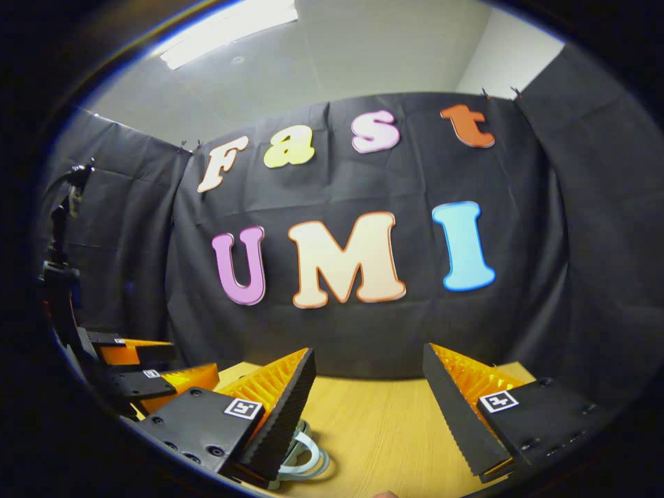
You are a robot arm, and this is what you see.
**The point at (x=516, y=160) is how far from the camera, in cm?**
57.6 cm

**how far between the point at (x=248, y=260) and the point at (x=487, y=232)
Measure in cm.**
86.7 cm

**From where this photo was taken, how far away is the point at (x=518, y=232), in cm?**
55.4 cm

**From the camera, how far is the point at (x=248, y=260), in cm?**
81.4 cm

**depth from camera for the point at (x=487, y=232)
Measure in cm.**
60.1 cm

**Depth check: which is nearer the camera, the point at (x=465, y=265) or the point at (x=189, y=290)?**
the point at (x=465, y=265)

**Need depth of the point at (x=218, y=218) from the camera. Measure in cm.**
91.6 cm

